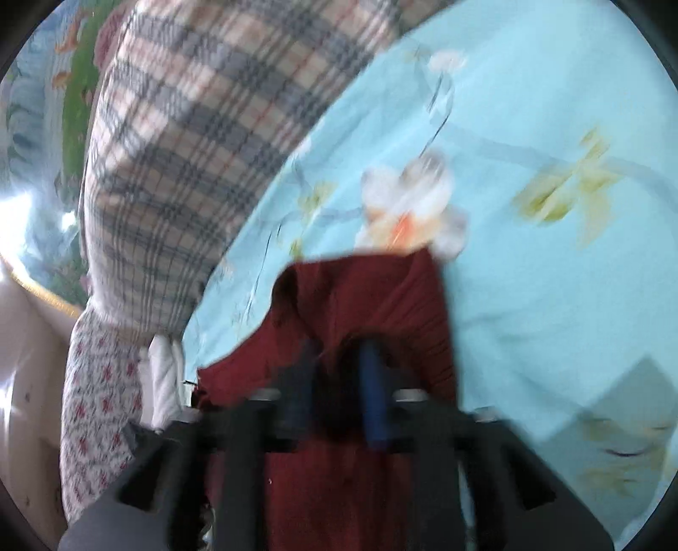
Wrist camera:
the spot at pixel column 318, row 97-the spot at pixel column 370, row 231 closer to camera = the spot at pixel column 370, row 231
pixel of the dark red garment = column 382, row 297
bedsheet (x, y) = column 551, row 297
